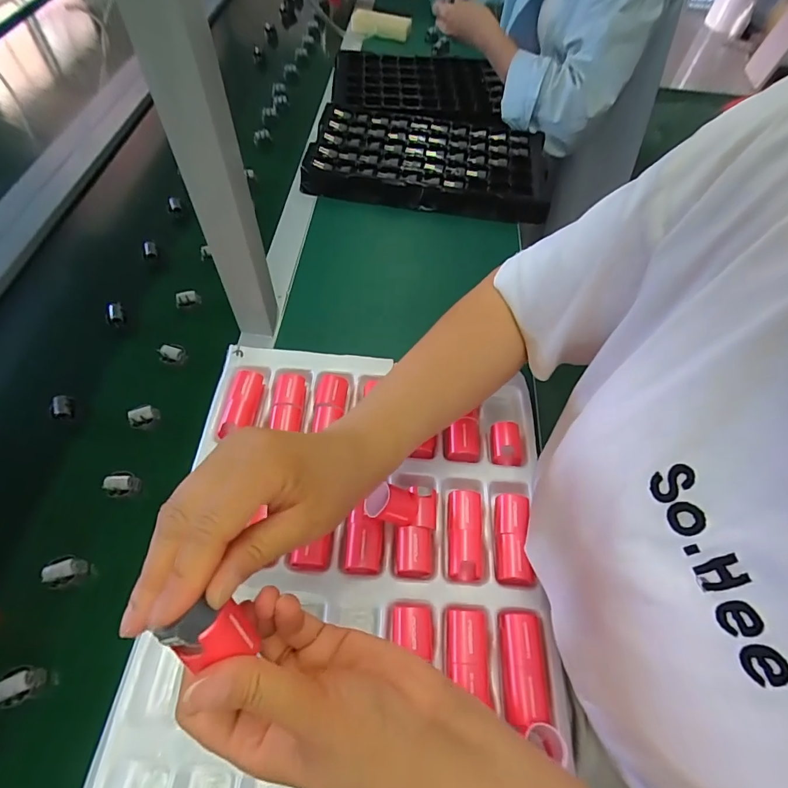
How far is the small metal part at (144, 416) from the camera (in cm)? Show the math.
Endpoints: (127, 417), (160, 417)
Actual size ≈ 3.4 cm
Size in the image = 160 - 127 = 33 px
Focal length ≈ 440 px
Depth = focal length · actual size / size in the image = 440 · 3.4 / 33 = 45.3 cm
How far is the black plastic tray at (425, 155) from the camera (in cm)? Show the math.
Endpoints: (306, 150), (548, 185)
Actual size ≈ 38.5 cm
Size in the image = √((548 - 306)² + (185 - 150)²) = 245 px
Depth = focal length · actual size / size in the image = 440 · 38.5 / 245 = 69.1 cm
